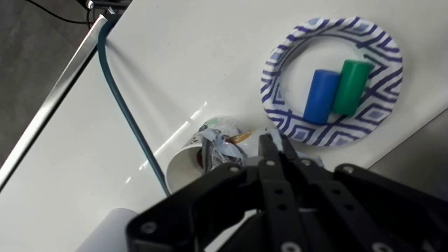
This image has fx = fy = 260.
Let's figure out how wide the green cylinder at (357, 69) is. (in centimetres) -> 2.7cm
How long is the blue cylinder at (326, 78) in reality? (in centimetres) -> 6.4cm
Quick check: width of the blue cylinder at (326, 78)? (in centimetres) -> 2.9cm
How long is the green cylinder at (357, 69) in reality? (in centimetres) -> 6.2cm
